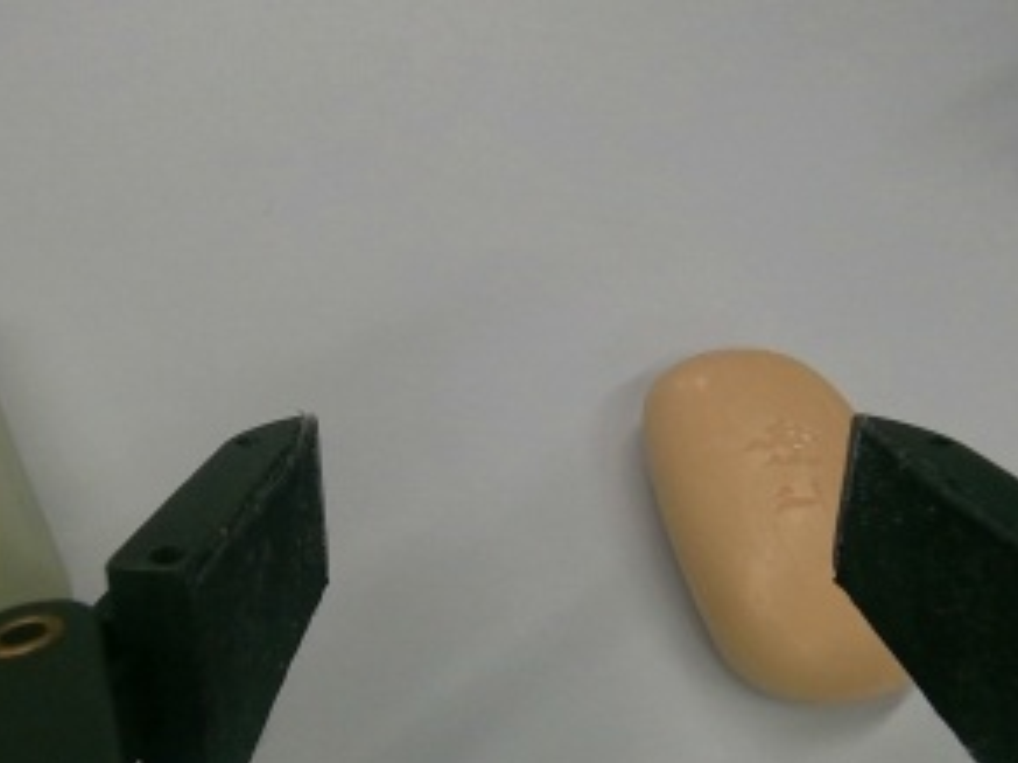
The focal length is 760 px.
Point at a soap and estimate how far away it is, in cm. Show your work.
Position in the image: (743, 411)
Edges: (731, 351), (803, 697)
Span in the image = √((803 - 731)² + (697 - 351)²) = 353 px
Real span ≈ 8.5 cm
Distance from the camera = focal length × real span / span in the image = 760 × 8.5 / 353 = 18.3 cm
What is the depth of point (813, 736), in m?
0.163
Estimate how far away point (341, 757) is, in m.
0.156
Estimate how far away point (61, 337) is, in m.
0.218
